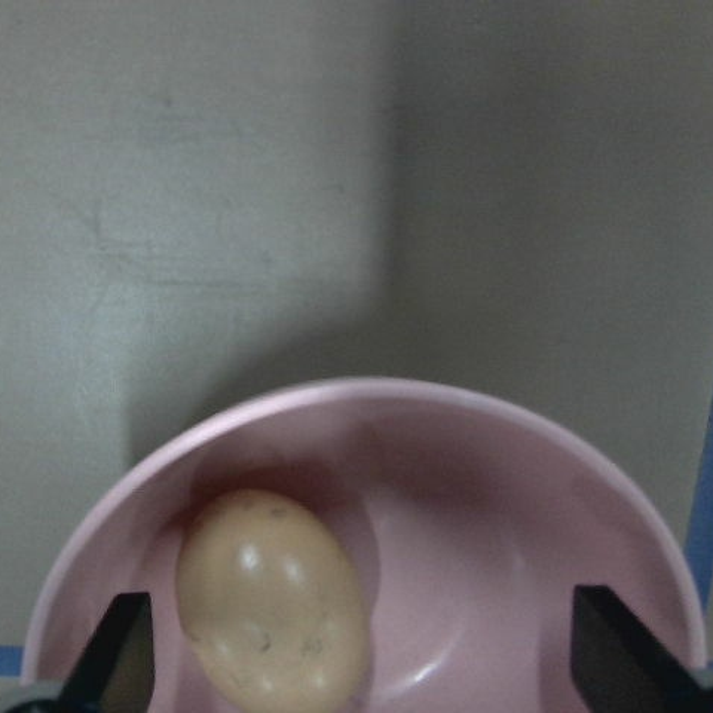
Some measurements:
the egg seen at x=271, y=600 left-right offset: Left 1.9 cm
